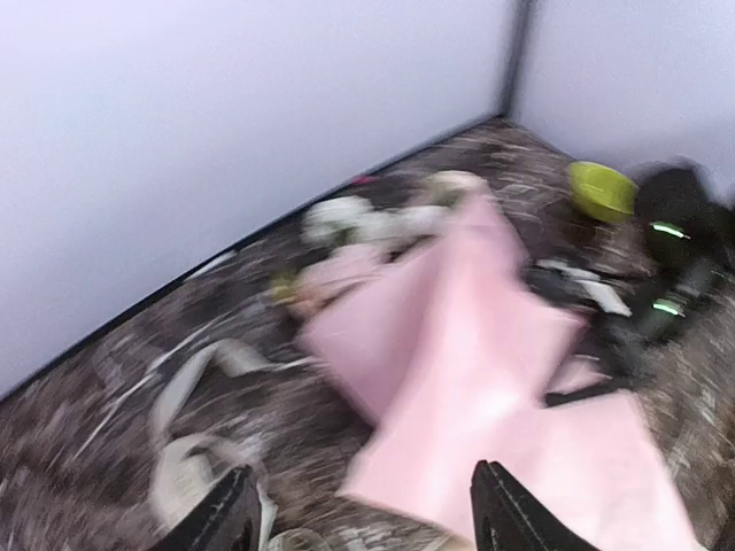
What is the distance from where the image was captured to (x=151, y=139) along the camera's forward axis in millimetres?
371

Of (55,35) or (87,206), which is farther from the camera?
(87,206)

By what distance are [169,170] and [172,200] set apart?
4.1 centimetres

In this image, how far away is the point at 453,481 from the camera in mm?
308

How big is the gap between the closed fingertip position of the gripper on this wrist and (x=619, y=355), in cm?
27.1

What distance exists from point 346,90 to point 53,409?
578 millimetres

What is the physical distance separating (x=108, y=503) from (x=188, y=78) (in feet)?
1.521

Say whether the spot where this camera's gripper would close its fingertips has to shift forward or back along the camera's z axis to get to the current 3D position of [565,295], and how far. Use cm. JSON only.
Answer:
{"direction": "forward", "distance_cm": 20.4}

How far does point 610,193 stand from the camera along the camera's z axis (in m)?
0.565

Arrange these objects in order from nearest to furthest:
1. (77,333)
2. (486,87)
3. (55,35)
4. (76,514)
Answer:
(55,35)
(76,514)
(77,333)
(486,87)

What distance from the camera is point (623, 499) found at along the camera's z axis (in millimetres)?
276

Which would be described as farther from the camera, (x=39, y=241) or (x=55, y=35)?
(x=39, y=241)

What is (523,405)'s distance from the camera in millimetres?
332

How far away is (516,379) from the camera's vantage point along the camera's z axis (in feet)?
1.104

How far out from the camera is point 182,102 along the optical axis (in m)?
0.368

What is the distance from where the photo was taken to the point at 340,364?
393 millimetres

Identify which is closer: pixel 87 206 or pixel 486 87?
pixel 87 206

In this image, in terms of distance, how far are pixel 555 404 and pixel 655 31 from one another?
62.7cm

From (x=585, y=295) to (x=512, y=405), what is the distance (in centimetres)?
12.1

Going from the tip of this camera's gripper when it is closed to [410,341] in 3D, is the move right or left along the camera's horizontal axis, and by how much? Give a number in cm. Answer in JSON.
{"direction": "right", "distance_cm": 4.6}

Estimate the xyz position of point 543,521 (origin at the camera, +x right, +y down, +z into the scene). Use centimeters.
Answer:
(3.6, 4.8, 6.1)

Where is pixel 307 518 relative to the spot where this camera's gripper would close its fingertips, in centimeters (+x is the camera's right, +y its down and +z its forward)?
(-5.0, 17.3, 23.0)

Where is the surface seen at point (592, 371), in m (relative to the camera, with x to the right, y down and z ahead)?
(0.202, 0.081, 0.292)

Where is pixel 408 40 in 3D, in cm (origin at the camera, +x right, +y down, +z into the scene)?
(7.4, -34.6, 50.3)

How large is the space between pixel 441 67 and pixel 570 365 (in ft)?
1.678

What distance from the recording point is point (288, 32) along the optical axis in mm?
390

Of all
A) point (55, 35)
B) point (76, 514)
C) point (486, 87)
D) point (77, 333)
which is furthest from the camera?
point (486, 87)
